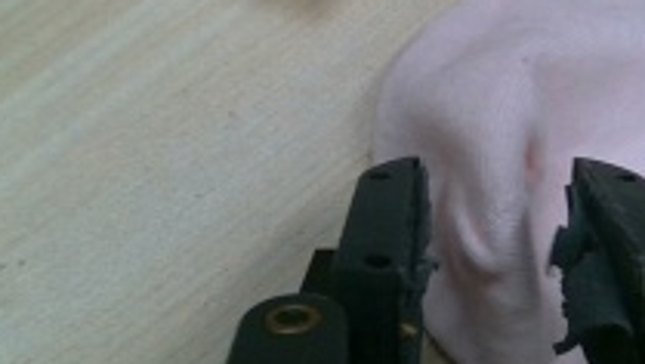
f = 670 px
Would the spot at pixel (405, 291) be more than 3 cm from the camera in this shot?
Yes.

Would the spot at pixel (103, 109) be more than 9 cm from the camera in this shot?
Yes.

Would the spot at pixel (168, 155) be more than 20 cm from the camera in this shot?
No.

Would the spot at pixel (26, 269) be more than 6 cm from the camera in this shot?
Yes.

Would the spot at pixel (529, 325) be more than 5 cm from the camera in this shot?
Yes.

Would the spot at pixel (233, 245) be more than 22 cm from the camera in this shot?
No.

